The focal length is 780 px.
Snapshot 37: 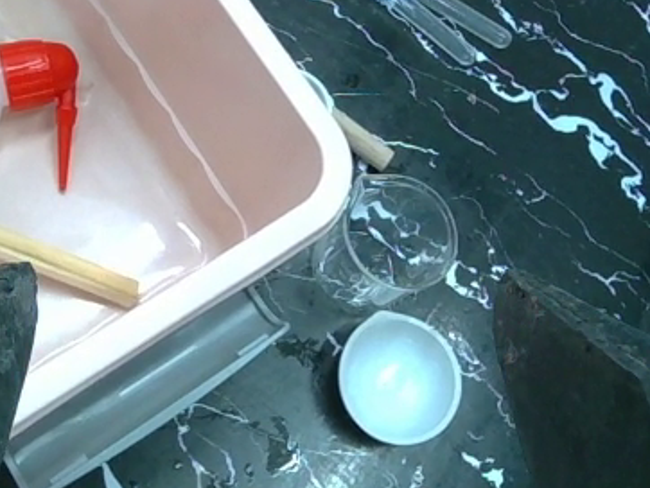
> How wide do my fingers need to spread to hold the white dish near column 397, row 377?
6.5 cm
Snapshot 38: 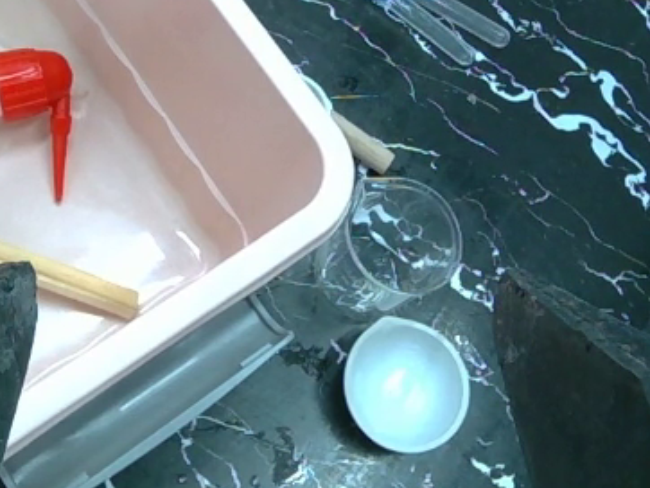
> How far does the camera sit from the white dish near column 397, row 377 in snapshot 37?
39.9 cm
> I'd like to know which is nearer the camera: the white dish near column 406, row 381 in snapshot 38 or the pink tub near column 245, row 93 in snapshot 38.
The pink tub
